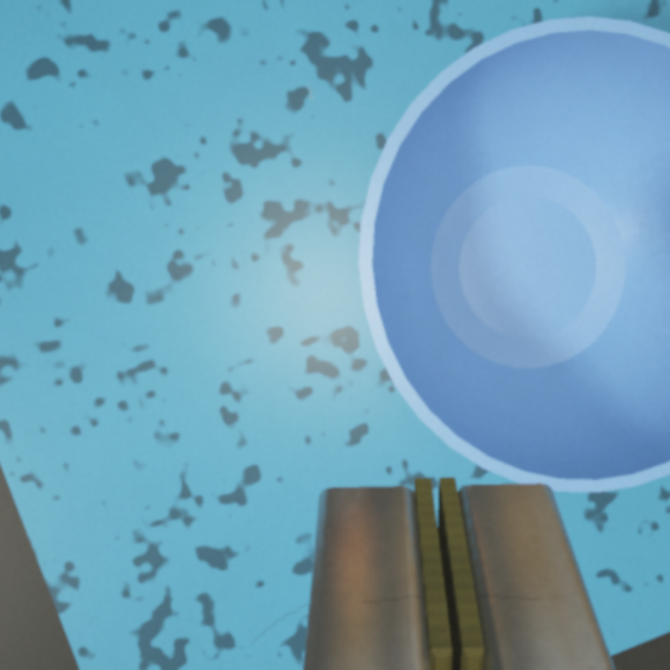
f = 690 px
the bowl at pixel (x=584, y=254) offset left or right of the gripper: Right by 5.7 centimeters.
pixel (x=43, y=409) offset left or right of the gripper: Left by 9.9 centimeters.
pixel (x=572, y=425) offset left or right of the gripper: Right by 4.9 centimeters.
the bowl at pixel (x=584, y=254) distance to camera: 20.8 centimeters.
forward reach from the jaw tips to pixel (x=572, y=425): 9.4 centimeters.
